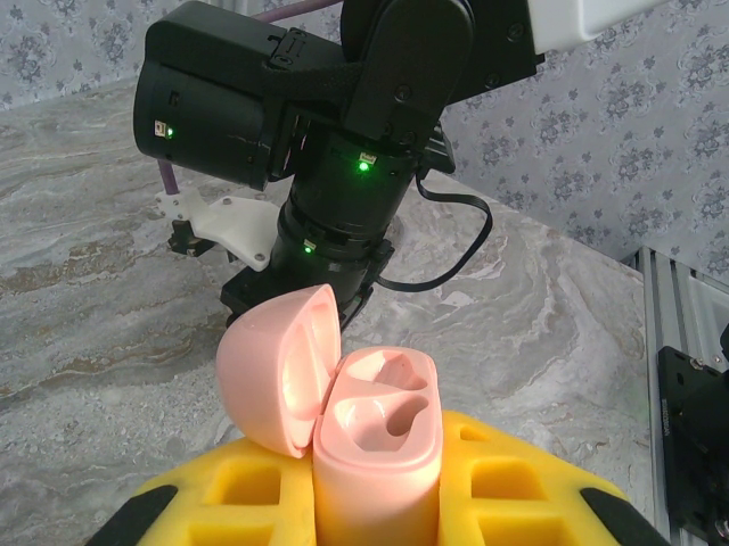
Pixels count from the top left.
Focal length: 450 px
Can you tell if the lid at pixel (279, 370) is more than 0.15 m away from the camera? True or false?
false
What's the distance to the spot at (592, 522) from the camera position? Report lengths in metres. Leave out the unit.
0.054
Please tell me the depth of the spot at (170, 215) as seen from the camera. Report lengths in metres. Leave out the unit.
0.266
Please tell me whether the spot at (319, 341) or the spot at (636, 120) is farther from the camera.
spot at (636, 120)
